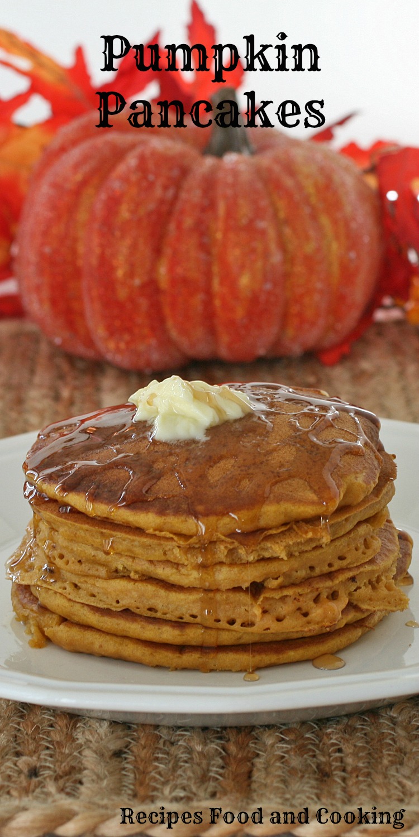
> how long is the orange pumpkin
approximately 16.7 cm
> If you measured the pat of butter with a tape, what would you get along its longest side?
approximately 3.7 cm
> Please, the length of the top pancake at (213, 468)?
approximately 10.7 cm
